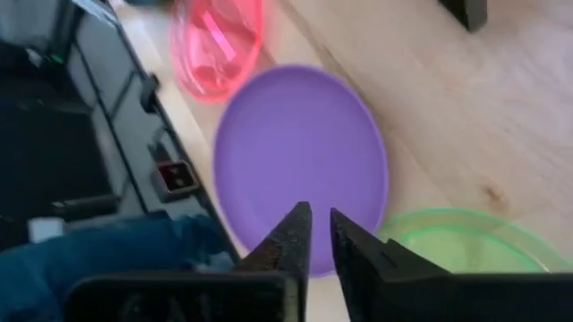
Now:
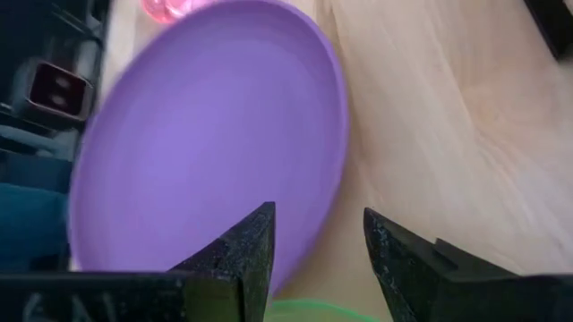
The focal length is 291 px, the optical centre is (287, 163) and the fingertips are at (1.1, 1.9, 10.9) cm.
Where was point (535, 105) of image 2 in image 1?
[468, 64]
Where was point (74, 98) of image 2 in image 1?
[185, 175]
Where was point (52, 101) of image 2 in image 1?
[177, 184]
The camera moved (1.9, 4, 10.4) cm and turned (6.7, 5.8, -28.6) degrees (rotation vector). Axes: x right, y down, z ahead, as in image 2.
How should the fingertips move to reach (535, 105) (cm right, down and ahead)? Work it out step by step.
In image 1: (468, 64)
Lens distortion: small
Corrected for the turn = (468, 64) rotated by (-6.7, -5.8, 28.6) degrees = (443, 187)
Parallax in x = 443 - 535 = -92 px
Pixels from centre = 443 - 287 = 156 px
Depth = (focal length * move right - pixels from centre * move ahead) / parallax = (291 * 1.9 - 156 * 10.4) / (-92) = (552.9 - 1622.4) / (-92) = -1069.5 / (-92) = 11.6 cm
Right of the camera = (x - centre x) * depth / focal length = (535 - 287) * 11.6 / 291 = 9.9 cm
Down from the camera = (y - centre y) * depth / focal length = (105 - 163) * 11.6 / 291 = -2.3 cm
Offset = (right, down, depth) - fingertips = (9.9, -2.3, 11.6) - (1.1, 1.9, 10.9) = (8.8, -4.2, 0.7) cm
Between the fingers? no
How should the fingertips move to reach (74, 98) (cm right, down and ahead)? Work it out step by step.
In image 1: (185, 175)
Lens distortion: small
Corrected for the turn = (185, 175) rotated by (-6.7, -5.8, 28.6) degrees = (150, 149)
Parallax in x = 150 - 74 = 76 px
Pixels from centre = 150 - 287 = -137 px
Depth = (focal length * move right - pixels from centre * move ahead) / parallax = (291 * 1.9 - (-137) * 10.4) / 76 = (552.9 - (-1424.8)) / 76 = 1977.7 / 76 = 26.0 cm
Right of the camera ≈ -19.3 cm
Down from the camera ≈ -5.8 cm
Offset = (right, down, depth) - fingertips = (-19.3, -5.8, 26.0) - (1.1, 1.9, 10.9) = (-20.4, -7.7, 15.1) cm
Between the fingers? no
